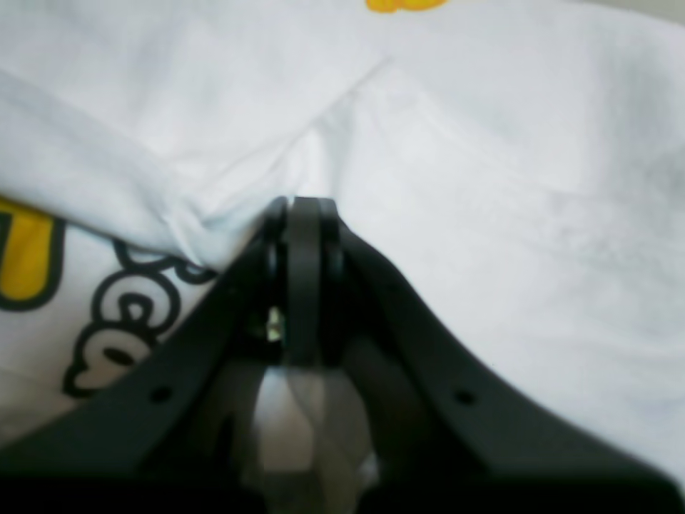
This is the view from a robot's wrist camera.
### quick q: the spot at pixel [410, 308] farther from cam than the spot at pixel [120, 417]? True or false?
true

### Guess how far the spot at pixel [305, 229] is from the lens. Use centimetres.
9.5 centimeters

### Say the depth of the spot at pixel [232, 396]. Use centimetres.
7.3 centimeters

